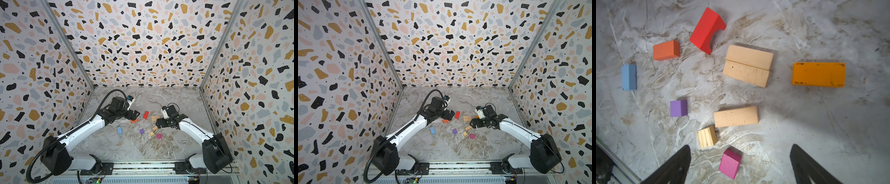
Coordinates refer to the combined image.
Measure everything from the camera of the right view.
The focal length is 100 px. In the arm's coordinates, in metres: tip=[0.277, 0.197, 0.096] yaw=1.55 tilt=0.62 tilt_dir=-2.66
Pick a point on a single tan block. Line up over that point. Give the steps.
Single tan block: pixel (736, 116)
Spot straight below the gripper: (755, 126)
Offset right in the picture ≈ -0.028 m
Offset up in the picture ≈ 0.017 m
Picture right, in the arm's axes = (cos(yaw), sin(yaw)) = (cos(1.55), sin(1.55)) = (0.021, 1.000)
Picture up, in the arm's axes = (-sin(yaw), cos(yaw)) = (-1.000, 0.021)
Move = offset right × picture right + offset up × picture up = -0.028 × (0.021, 1.000) + 0.017 × (-1.000, 0.021) = (-0.018, -0.028) m
Goal = tip + move = (0.277, 0.197) + (-0.018, -0.028) = (0.259, 0.169) m
Length of the move = √((-0.018)² + (-0.028)²) = 0.033 m
Lined up already (within 0.02 m)? 0.033 ≥ 0.02, so no
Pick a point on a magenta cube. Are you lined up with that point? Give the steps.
Magenta cube: pixel (730, 164)
Spot straight below the gripper: (755, 126)
Offset right in the picture ≈ -0.041 m
Offset up in the picture ≈ -0.055 m
Picture right, in the arm's axes = (cos(yaw), sin(yaw)) = (cos(1.55), sin(1.55)) = (0.021, 1.000)
Picture up, in the arm's axes = (-sin(yaw), cos(yaw)) = (-1.000, 0.021)
Move = offset right × picture right + offset up × picture up = -0.041 × (0.021, 1.000) + (-0.055) × (-1.000, 0.021) = (0.054, -0.042) m
Goal = tip + move = (0.277, 0.197) + (0.054, -0.042) = (0.331, 0.155) m
Length of the move = √(0.054² + (-0.042)²) = 0.068 m
Lined up (within 0.02 m)? 0.068 ≥ 0.02, so no
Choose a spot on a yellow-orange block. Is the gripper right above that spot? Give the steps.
Yellow-orange block: pixel (818, 74)
Spot straight below the gripper: (755, 126)
Offset right in the picture ≈ 0.085 m
Offset up in the picture ≈ 0.074 m
Picture right, in the arm's axes = (cos(yaw), sin(yaw)) = (cos(1.55), sin(1.55)) = (0.021, 1.000)
Picture up, in the arm's axes = (-sin(yaw), cos(yaw)) = (-1.000, 0.021)
Move = offset right × picture right + offset up × picture up = 0.085 × (0.021, 1.000) + 0.074 × (-1.000, 0.021) = (-0.072, 0.087) m
Goal = tip + move = (0.277, 0.197) + (-0.072, 0.087) = (0.205, 0.284) m
Length of the move = √((-0.072)² + 0.087²) = 0.113 m
Lined up (within 0.02 m)? 0.113 ≥ 0.02, so no
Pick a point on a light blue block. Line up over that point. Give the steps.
Light blue block: pixel (629, 77)
Spot straight below the gripper: (755, 126)
Offset right in the picture ≈ -0.307 m
Offset up in the picture ≈ 0.094 m
Picture right, in the arm's axes = (cos(yaw), sin(yaw)) = (cos(1.55), sin(1.55)) = (0.021, 1.000)
Picture up, in the arm's axes = (-sin(yaw), cos(yaw)) = (-1.000, 0.021)
Move = offset right × picture right + offset up × picture up = -0.307 × (0.021, 1.000) + 0.094 × (-1.000, 0.021) = (-0.100, -0.305) m
Goal = tip + move = (0.277, 0.197) + (-0.100, -0.305) = (0.177, -0.108) m
Length of the move = √((-0.100)² + (-0.305)²) = 0.321 m
Lined up already (within 0.02 m)? 0.321 ≥ 0.02, so no
